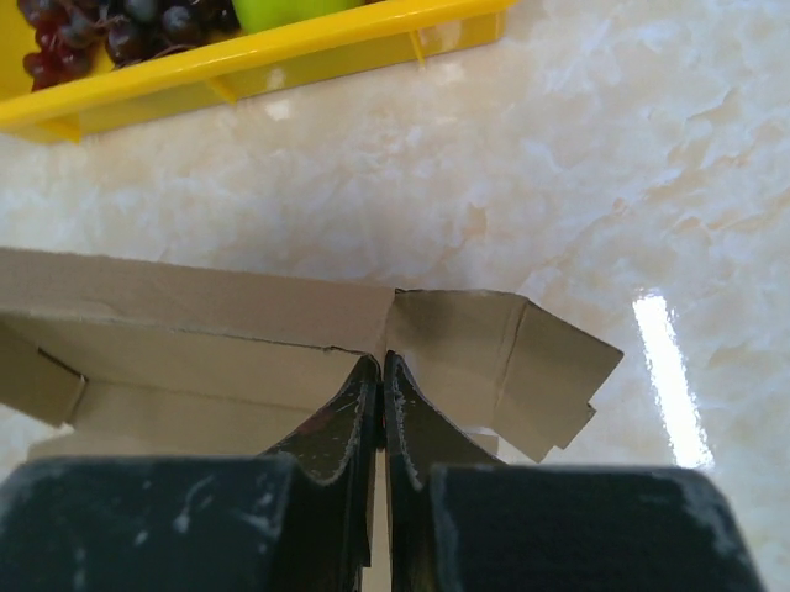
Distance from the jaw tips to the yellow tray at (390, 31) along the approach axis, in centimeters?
17.9
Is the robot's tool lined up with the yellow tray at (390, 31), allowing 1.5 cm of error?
No
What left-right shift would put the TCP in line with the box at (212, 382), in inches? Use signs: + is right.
-3.4
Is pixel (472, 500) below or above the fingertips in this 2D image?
Below
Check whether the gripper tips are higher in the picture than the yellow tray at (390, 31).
No
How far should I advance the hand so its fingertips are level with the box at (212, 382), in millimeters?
43
